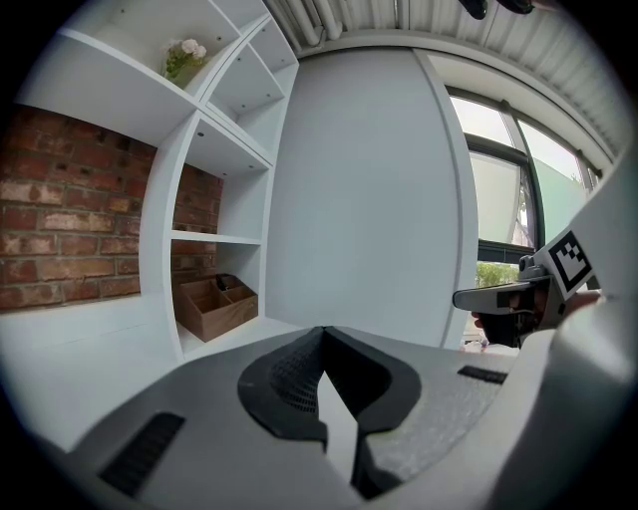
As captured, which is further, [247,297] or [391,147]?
[391,147]

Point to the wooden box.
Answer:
(215, 307)

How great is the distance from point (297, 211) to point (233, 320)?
23.37 inches

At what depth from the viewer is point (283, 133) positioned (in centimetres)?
80.4

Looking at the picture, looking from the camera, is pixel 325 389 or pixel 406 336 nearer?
pixel 325 389

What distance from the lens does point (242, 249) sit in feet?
1.50

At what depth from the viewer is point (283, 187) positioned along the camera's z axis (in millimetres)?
798

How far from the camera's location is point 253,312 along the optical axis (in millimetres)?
422

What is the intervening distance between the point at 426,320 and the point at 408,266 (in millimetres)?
275

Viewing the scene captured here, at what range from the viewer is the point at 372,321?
2.165ft

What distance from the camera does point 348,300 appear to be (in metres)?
0.69

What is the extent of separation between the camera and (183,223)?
16.98 inches

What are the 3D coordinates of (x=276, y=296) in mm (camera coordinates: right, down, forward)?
(-245, 239, 814)

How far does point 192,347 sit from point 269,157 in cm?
55.1

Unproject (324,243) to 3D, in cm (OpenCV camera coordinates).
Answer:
(2.1, -5.1, 72.9)

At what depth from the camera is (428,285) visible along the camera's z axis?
586 millimetres

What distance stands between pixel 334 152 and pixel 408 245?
59.7 cm
